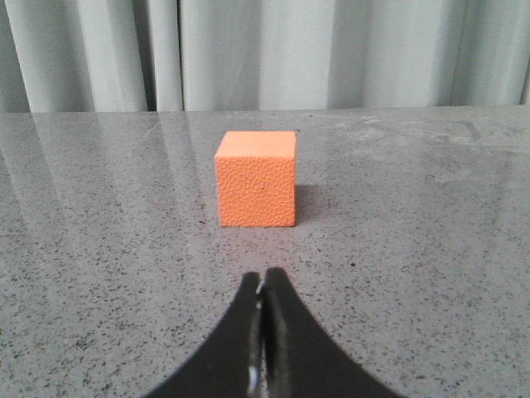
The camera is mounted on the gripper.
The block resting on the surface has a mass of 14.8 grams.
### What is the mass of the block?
14.8 grams

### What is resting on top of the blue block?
The block is orange, and nothing rests on it.

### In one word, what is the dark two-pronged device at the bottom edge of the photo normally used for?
Gripping

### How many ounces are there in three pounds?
48 ounces

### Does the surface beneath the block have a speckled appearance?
Yes, it is speckled.

